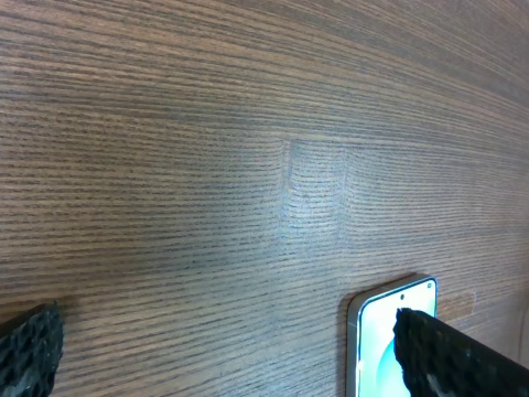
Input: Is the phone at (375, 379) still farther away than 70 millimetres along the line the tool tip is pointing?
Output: no
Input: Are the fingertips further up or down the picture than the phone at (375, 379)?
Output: up
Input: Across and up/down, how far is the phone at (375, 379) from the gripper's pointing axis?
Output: right 74 millimetres; down 94 millimetres
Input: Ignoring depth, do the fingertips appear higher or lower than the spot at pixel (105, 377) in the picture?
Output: higher
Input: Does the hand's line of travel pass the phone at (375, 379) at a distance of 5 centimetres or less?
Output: no
